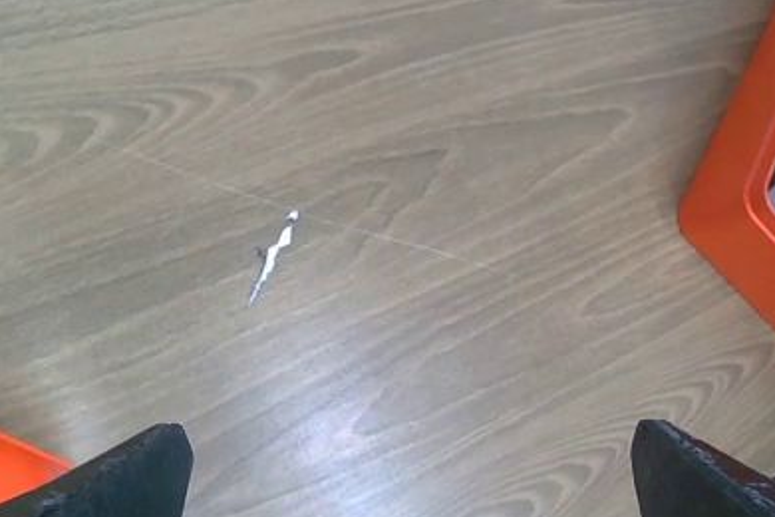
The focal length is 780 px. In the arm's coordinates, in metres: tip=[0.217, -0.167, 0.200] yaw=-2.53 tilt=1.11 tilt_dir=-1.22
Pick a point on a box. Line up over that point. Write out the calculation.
Box: pixel (770, 241)
Where the gripper would land: (194, 456)
Gap right in the image ≈ 0.304 m
Gap up in the image ≈ 0.119 m
Image right, in the arm's axes = (cos(yaw), sin(yaw)) = (cos(-2.53), sin(-2.53)) = (-0.819, -0.574)
Image up, in the arm's axes = (-sin(yaw), cos(yaw)) = (0.574, -0.819)
Move = gap right × image right + gap up × image up = 0.304 × (-0.819, -0.574) + 0.119 × (0.574, -0.819) = (-0.181, -0.272) m
Goal = tip + move = (0.217, -0.167) + (-0.181, -0.272) = (0.036, -0.439) m
Length of the move = √((-0.181)² + (-0.272)²) = 0.327 m
Lined up already (within 0.02 m)? 0.327 ≥ 0.02, so no
